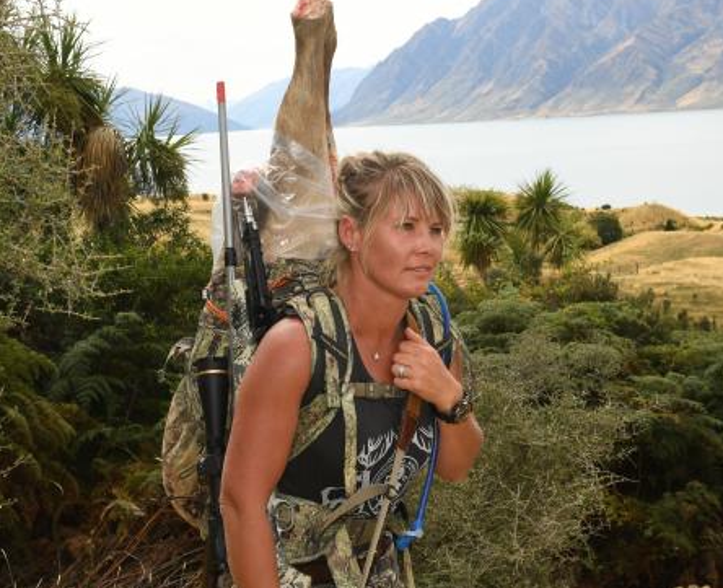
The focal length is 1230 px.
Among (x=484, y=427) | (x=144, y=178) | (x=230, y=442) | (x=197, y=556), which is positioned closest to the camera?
(x=230, y=442)

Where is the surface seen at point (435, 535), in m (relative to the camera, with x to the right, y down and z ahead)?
(0.44, 1.45, 7.36)

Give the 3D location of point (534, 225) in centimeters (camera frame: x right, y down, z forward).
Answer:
(462, -182, 3285)

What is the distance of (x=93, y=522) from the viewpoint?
11220 mm

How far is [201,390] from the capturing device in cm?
311

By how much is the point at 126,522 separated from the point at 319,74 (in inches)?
310

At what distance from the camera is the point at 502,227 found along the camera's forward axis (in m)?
31.1

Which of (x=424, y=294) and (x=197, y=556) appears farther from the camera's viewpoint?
(x=197, y=556)

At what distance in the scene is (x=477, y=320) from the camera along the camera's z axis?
14304 mm

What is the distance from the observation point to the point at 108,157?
1911cm

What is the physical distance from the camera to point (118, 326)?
14347mm

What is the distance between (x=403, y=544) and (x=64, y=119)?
16.2 meters

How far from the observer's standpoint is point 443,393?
2.96m

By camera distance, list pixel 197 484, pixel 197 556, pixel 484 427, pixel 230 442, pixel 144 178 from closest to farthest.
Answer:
1. pixel 230 442
2. pixel 197 484
3. pixel 484 427
4. pixel 197 556
5. pixel 144 178

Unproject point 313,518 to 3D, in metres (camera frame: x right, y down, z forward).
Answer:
(-0.11, 0.53, 2.91)

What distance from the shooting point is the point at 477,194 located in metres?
31.2

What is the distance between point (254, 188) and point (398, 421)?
0.80m

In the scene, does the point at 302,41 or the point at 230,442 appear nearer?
the point at 230,442

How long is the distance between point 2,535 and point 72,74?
988 cm

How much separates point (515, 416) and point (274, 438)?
600 cm

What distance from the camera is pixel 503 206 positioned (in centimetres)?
3160

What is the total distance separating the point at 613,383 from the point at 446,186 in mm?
10602
